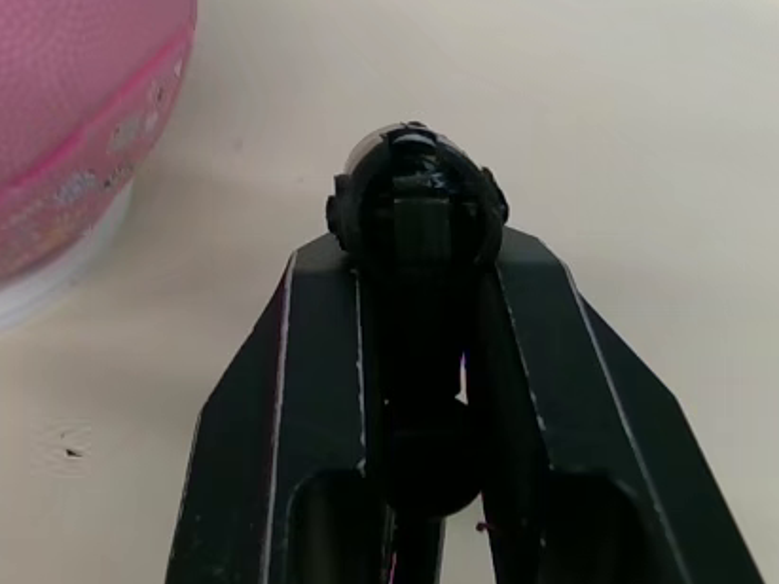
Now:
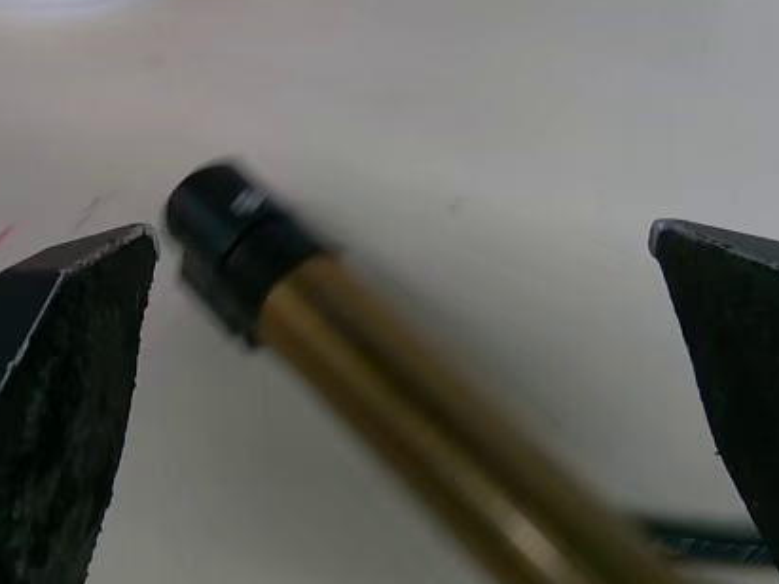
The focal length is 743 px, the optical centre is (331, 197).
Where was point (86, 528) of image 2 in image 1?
on the gripper
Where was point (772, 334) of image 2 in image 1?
on the gripper
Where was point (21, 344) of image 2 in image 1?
on the gripper
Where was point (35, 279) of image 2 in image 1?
on the gripper
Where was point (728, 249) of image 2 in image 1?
on the gripper
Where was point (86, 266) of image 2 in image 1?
on the gripper
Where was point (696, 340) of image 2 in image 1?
on the gripper
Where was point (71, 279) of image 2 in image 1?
on the gripper
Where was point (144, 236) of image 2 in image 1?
on the gripper
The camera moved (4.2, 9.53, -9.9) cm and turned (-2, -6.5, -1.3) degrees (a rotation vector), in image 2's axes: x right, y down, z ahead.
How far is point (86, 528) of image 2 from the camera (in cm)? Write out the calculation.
Match in image 1: it moves with the camera, so can't triangulate
Depth: about 7.3 cm
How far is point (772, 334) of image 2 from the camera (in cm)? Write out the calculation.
Match in image 1: it moves with the camera, so can't triangulate
Depth: about 7.5 cm
